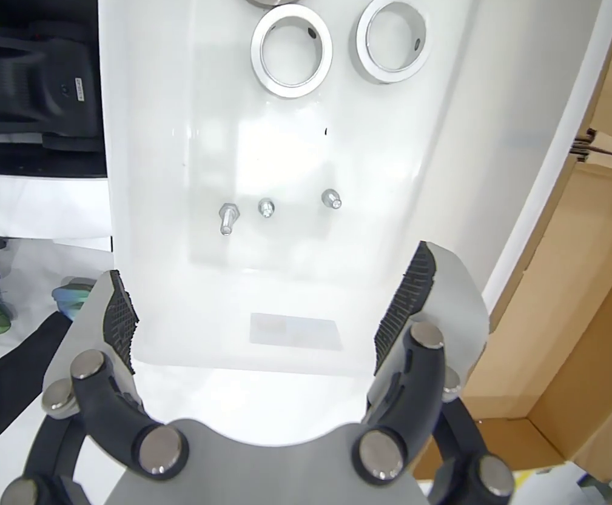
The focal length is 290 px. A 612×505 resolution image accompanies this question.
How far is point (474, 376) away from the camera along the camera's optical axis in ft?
1.111

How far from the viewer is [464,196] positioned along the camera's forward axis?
0.790ft

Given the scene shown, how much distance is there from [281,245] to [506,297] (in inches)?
6.55

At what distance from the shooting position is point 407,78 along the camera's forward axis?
0.621 ft

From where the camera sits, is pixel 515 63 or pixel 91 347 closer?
pixel 91 347

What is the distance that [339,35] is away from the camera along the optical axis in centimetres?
18.4

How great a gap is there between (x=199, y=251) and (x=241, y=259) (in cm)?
3.4

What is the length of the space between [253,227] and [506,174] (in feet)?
0.627

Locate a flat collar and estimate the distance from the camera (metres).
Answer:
[259, 50], 0.168 metres

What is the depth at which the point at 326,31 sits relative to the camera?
17.0 cm

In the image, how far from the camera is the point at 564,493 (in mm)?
2242

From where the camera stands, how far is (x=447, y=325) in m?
0.089

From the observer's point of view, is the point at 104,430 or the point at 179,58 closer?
the point at 104,430

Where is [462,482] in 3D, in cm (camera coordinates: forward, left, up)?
(6.6, -3.6, -5.3)

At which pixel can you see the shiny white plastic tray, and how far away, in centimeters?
[289, 145], 20.7 centimeters

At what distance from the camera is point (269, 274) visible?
0.810ft

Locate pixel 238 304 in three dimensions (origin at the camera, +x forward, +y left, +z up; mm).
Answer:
(254, 63, -48)

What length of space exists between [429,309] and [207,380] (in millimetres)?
268
